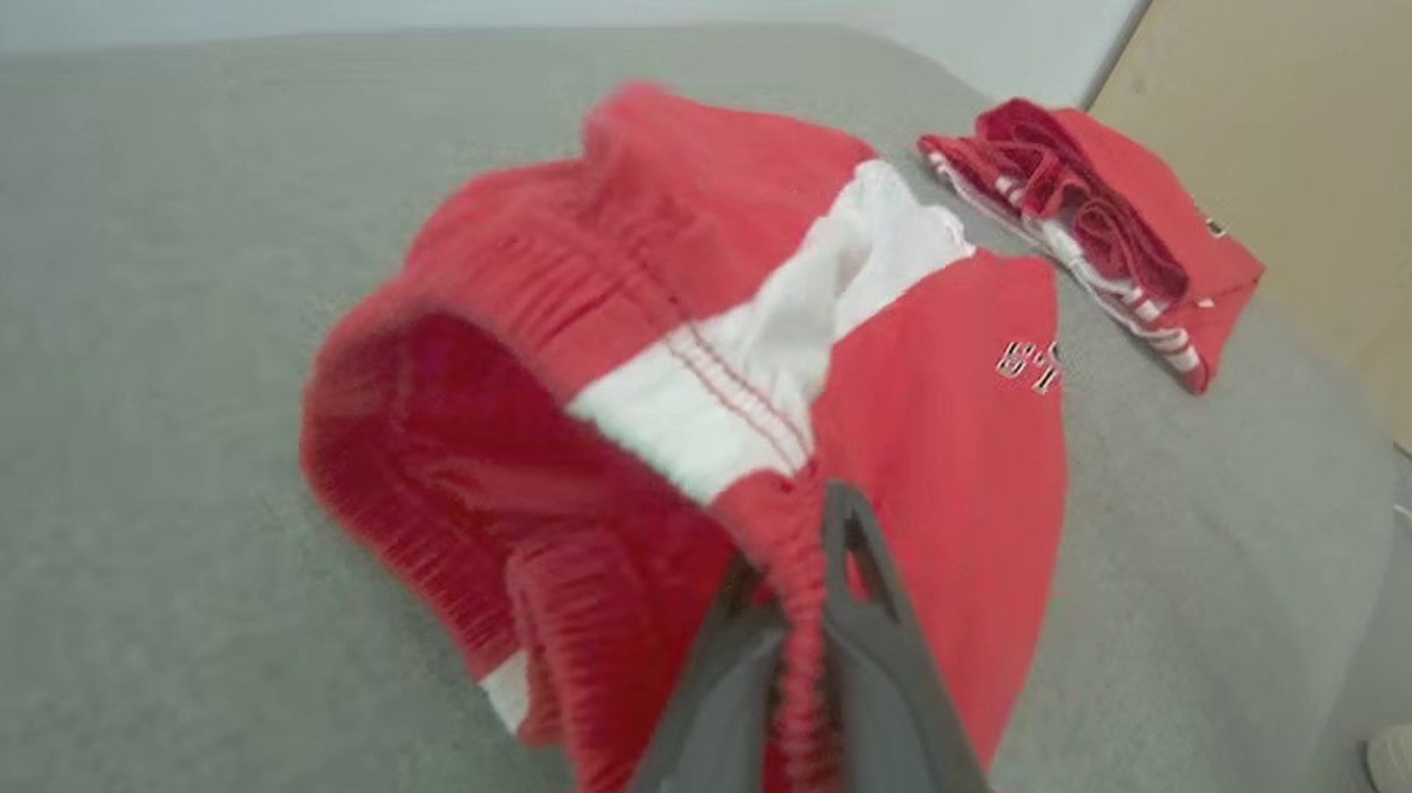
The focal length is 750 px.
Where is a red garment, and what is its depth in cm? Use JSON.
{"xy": [1048, 168], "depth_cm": 35.5}
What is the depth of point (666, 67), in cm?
38.6
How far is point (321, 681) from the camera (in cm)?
14.1
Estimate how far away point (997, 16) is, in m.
0.897
